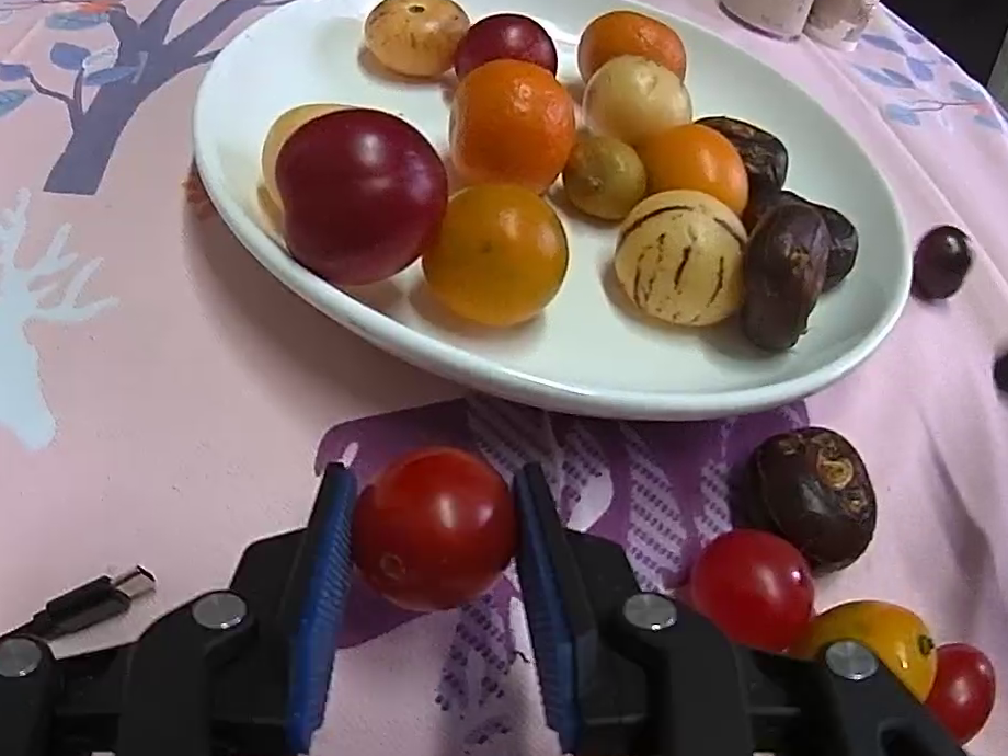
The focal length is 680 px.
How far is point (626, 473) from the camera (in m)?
0.17
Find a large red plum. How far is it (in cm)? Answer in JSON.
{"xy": [362, 196], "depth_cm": 14.5}
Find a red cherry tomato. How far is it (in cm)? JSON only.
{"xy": [433, 527], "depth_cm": 10.5}
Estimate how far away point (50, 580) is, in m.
0.13
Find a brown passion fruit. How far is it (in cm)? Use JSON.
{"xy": [814, 497], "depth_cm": 14.3}
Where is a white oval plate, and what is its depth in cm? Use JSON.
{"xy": [869, 213], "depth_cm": 21.2}
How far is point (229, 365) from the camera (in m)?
0.18
